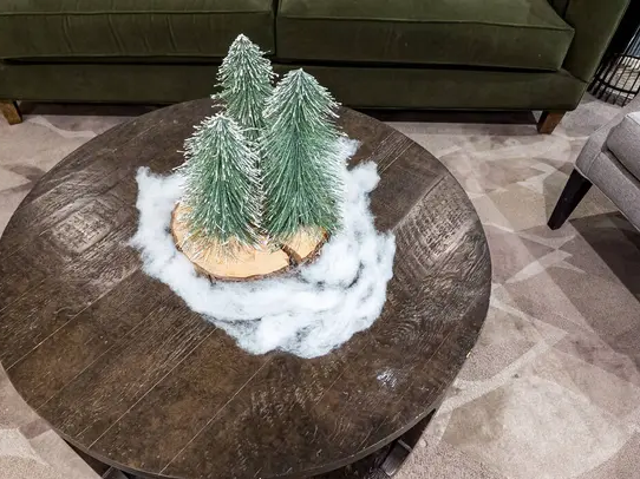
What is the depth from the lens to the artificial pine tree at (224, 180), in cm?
86.9
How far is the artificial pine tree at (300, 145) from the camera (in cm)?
87.9
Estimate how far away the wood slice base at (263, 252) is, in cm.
97.5
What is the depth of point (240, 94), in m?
0.916
